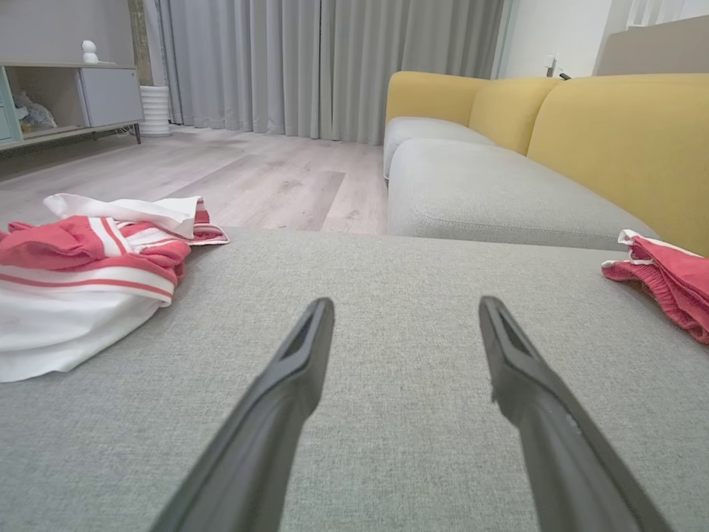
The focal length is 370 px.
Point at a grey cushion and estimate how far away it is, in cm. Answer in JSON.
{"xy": [64, 451], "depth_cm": 17.4}
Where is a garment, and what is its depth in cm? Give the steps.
Pixel: (67, 280)
Edge pixels: (35, 226), (109, 344)
Apparent size = √((109 - 35)² + (344 - 226)²) = 139 px
True size ≈ 8.9 cm
Depth = focal length · true size / apparent size = 370 · 8.9 / 139 = 23.7 cm
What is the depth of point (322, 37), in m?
3.24
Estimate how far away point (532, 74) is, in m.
2.46
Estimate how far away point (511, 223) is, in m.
0.71
